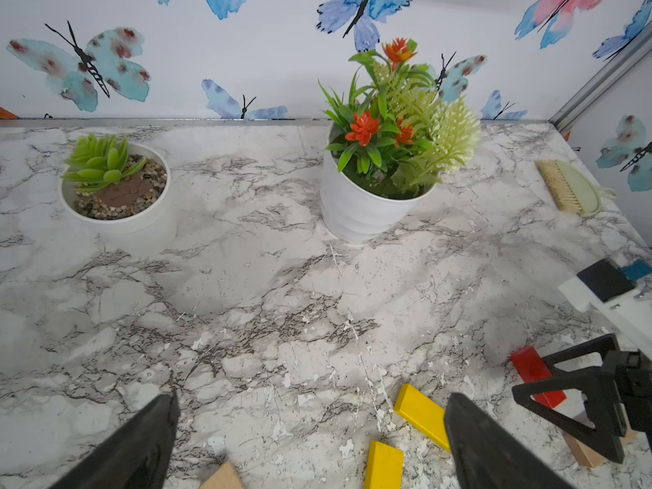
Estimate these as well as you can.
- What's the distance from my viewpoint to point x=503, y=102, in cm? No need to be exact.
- Roughly 59 cm from the viewpoint.
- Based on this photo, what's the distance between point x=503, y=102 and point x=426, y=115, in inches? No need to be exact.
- Around 18 in.
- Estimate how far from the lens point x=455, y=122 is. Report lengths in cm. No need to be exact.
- Depth: 26 cm.
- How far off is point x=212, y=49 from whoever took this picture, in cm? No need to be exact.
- It's 37 cm away.
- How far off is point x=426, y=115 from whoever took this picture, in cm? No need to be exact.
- It's 25 cm away.
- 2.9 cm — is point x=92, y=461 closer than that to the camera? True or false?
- false
